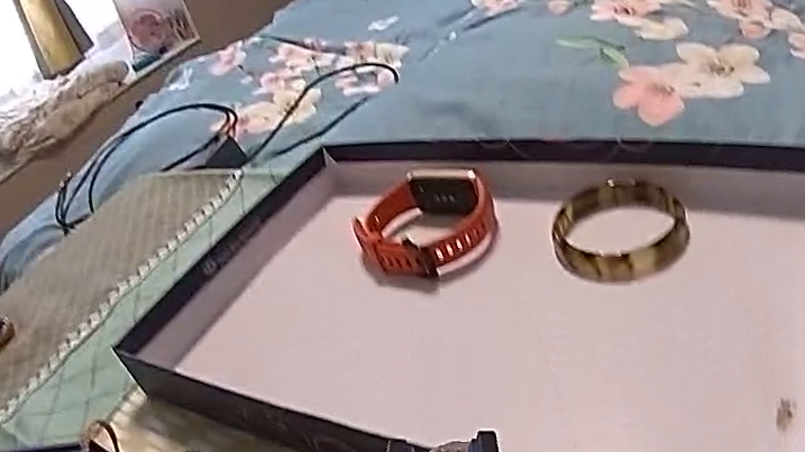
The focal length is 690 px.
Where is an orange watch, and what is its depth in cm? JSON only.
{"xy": [440, 195], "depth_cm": 35.6}
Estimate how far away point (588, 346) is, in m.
0.26
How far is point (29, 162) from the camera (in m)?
1.93
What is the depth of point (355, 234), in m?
0.35
